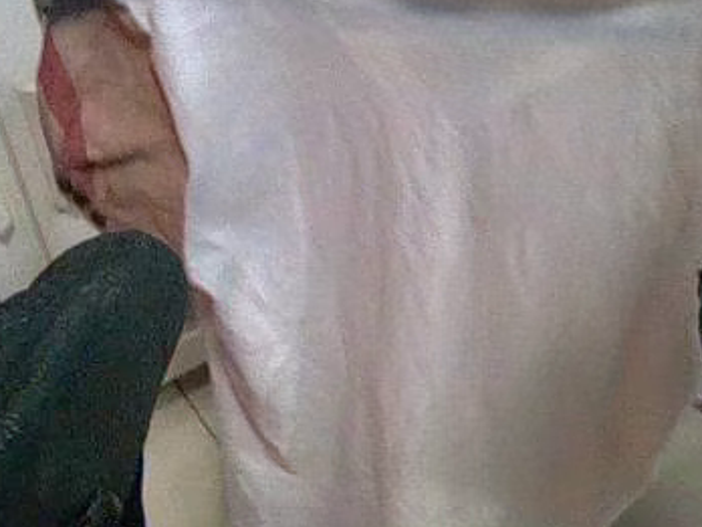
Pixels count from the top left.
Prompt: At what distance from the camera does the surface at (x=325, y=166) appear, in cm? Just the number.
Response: 39.6

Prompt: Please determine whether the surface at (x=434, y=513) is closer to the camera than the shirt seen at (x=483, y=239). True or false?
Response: False.

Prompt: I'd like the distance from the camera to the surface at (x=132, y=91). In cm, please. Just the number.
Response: 38.6

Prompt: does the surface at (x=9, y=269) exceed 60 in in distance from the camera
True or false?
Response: False.

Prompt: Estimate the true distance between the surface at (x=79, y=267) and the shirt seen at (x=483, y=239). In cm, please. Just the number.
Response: 32.4

